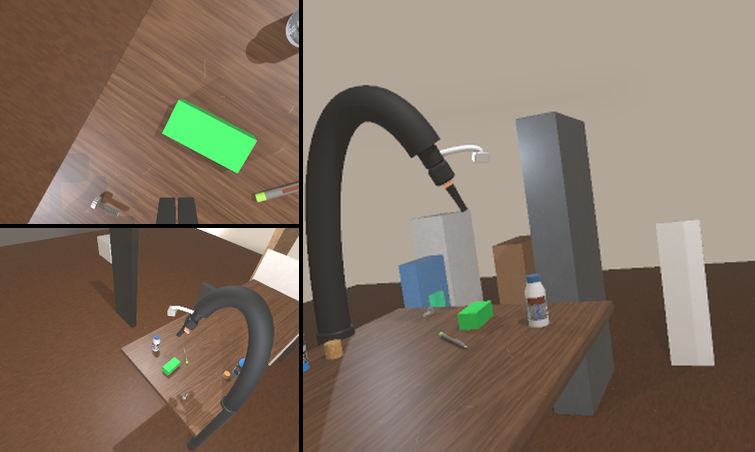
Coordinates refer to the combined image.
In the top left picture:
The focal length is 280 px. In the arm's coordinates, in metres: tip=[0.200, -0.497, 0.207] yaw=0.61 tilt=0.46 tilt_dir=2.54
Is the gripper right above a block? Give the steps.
Block: pixel (209, 135)
Where the gripper would land: (209, 129)
Offset right in the picture ≈ 0.000 m
Offset up in the picture ≈ -0.006 m
Picture right, in the arm's axes = (cos(yaw), sin(yaw)) = (cos(0.61), sin(0.61)) = (0.820, 0.573)
Picture up, in the arm's axes = (-sin(yaw), cos(yaw)) = (-0.573, 0.820)
Move = offset right × picture right + offset up × picture up = 0.000 × (0.820, 0.573) + (-0.006) × (-0.573, 0.820) = (0.003, -0.005) m
Goal = tip + move = (0.200, -0.497) + (0.003, -0.005) = (0.203, -0.502) m
Length of the move = √(0.003² + (-0.005)²) = 0.006 m
Lined up (within 0.02 m)? 0.006 < 0.02, so yes
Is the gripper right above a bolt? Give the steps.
Bolt: pixel (103, 206)
Where the gripper would land: (209, 129)
Offset right in the picture ≈ -0.152 m
Offset up in the picture ≈ -0.117 m
Picture right, in the arm's axes = (cos(yaw), sin(yaw)) = (cos(0.61), sin(0.61)) = (0.820, 0.573)
Picture up, in the arm's axes = (-sin(yaw), cos(yaw)) = (-0.573, 0.820)
Move = offset right × picture right + offset up × picture up = -0.152 × (0.820, 0.573) + (-0.117) × (-0.573, 0.820) = (-0.058, -0.183) m
Goal = tip + move = (0.200, -0.497) + (-0.058, -0.183) = (0.142, -0.680) m
Length of the move = √((-0.058)² + (-0.183)²) = 0.192 m
Lined up (within 0.02 m)? 0.192 ≥ 0.02, so no
